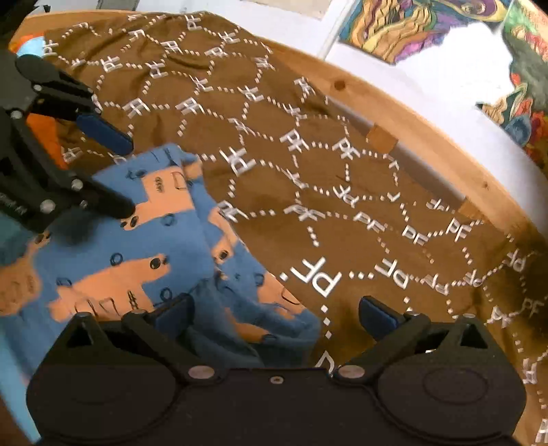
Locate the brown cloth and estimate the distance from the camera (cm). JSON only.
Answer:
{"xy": [343, 191], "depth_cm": 32.2}

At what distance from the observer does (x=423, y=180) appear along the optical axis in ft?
1.149

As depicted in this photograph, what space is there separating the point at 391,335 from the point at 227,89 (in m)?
0.361

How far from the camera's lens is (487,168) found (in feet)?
1.043

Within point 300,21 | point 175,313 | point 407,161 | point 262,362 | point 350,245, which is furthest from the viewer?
point 300,21

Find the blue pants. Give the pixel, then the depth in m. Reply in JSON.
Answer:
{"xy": [137, 246], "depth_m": 0.143}

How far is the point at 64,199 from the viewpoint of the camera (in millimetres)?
107

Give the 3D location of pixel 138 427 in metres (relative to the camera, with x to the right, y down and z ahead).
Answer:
(-0.027, 0.036, 0.033)

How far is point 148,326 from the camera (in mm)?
76

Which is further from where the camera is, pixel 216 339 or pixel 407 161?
pixel 407 161

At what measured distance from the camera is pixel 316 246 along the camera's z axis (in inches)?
8.13

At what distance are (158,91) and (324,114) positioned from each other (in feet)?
0.817

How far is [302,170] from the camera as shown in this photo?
31.1cm

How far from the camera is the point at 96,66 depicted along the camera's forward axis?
22.9 cm

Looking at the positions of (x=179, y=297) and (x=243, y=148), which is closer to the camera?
(x=179, y=297)

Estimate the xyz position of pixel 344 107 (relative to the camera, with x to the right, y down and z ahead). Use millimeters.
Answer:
(112, -219, 383)

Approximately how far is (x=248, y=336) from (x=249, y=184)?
167mm

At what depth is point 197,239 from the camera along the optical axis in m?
0.159

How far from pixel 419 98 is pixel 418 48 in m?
0.101
